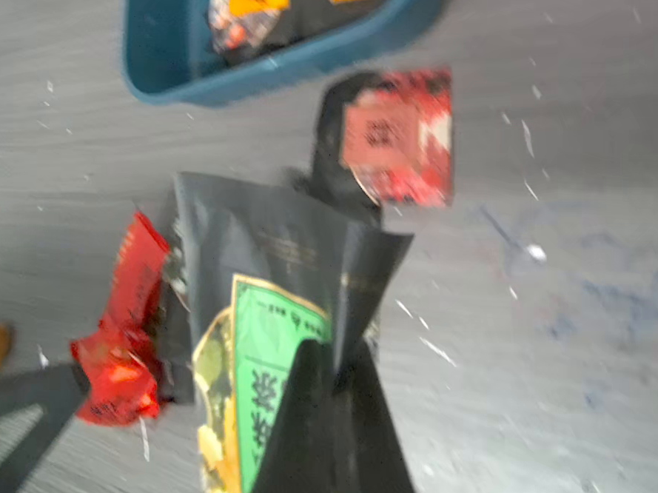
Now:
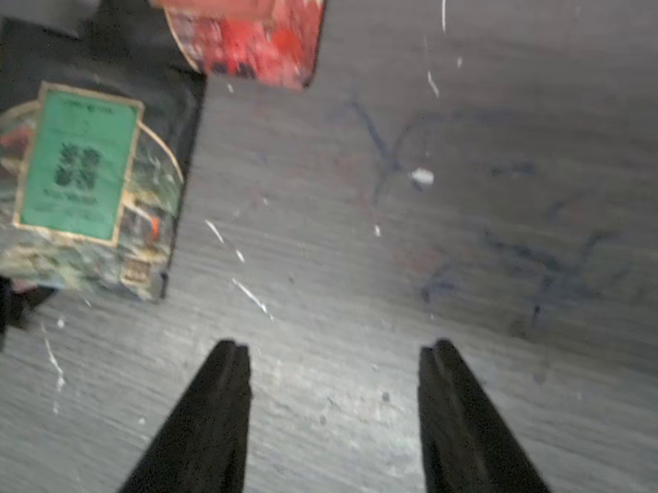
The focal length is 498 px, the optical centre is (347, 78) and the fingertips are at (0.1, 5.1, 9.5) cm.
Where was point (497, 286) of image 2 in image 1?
[601, 320]
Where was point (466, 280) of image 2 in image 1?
[579, 319]
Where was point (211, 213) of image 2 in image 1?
[400, 297]
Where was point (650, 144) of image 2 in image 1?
out of view
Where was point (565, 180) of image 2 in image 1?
[631, 242]
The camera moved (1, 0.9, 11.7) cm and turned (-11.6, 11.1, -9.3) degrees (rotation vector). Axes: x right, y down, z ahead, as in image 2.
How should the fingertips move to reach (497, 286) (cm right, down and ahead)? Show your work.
Match in image 1: (601, 320)
Lens distortion: small, but non-square pixels can throw off triangulation
Estimated depth: about 15.7 cm
Right of the camera: about 4.7 cm
Down from the camera: about 6.1 cm
Offset = (right, down, depth) - fingertips = (4.7, 6.1, 15.7) - (0.1, 5.1, 9.5) = (4.6, 1.0, 6.2) cm
If I closed now, would that point be between the fingertips? no
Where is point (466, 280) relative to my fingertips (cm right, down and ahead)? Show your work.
Match in image 1: (579, 319)
Lens distortion: small, but non-square pixels can throw off triangulation
Estimated depth: about 16.0 cm
Right of the camera: about 3.8 cm
Down from the camera: about 6.1 cm
Offset = (right, down, depth) - fingertips = (3.8, 6.1, 16.0) - (0.1, 5.1, 9.5) = (3.7, 1.0, 6.5) cm
If I closed now, would that point be between the fingertips? no
